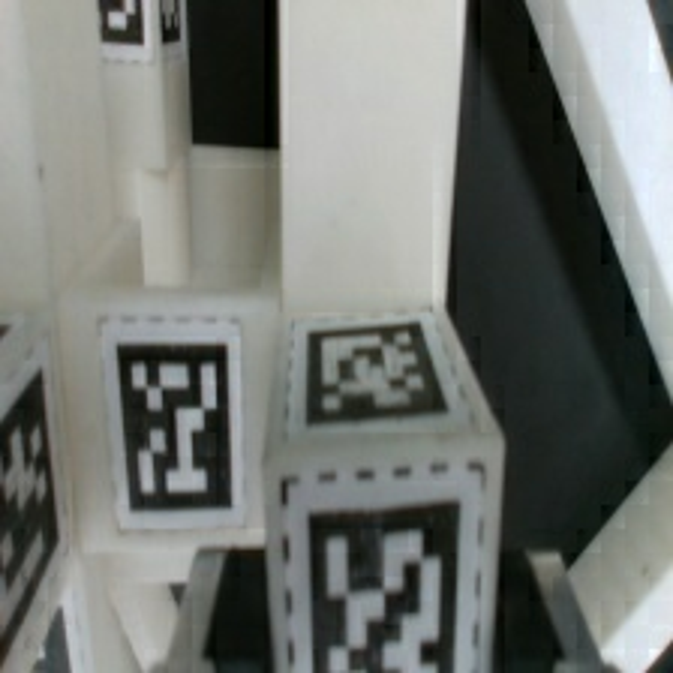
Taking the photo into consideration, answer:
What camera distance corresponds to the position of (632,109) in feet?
0.510

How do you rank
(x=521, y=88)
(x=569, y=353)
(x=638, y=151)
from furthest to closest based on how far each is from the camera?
(x=569, y=353), (x=521, y=88), (x=638, y=151)

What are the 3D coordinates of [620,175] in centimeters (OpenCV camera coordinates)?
(9.7, -3.0, 16.5)

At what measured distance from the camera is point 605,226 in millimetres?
196

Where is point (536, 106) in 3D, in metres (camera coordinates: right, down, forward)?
(0.075, -0.049, 0.184)

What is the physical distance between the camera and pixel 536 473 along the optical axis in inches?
8.48

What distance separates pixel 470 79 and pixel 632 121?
2.14 inches

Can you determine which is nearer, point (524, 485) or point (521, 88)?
point (521, 88)

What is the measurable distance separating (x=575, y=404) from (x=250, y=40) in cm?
16.1

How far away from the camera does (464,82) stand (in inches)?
7.07

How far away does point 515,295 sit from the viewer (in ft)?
0.650

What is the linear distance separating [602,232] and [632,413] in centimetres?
5.2

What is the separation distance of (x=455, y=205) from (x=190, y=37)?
10.5cm

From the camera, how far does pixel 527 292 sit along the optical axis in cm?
19.8

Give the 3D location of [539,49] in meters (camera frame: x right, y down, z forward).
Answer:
(0.074, -0.060, 0.179)

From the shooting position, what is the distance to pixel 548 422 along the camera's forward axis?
0.211m

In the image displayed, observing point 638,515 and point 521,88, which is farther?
point 638,515

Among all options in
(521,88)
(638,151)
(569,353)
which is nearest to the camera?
(638,151)

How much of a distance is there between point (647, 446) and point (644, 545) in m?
0.028

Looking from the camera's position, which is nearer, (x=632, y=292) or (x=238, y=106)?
(x=238, y=106)

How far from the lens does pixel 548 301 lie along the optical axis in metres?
0.200

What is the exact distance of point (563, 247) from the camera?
0.196 m
